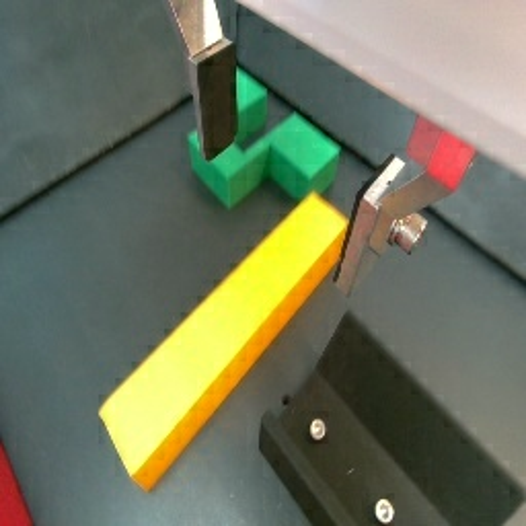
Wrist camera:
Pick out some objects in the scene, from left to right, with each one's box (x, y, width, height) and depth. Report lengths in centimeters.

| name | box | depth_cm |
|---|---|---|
| yellow block | [101, 193, 246, 298] | 18.8 |
| green block | [189, 132, 80, 78] | 29.0 |
| green block | [236, 68, 31, 74] | 34.5 |
| green block | [269, 113, 72, 86] | 30.1 |

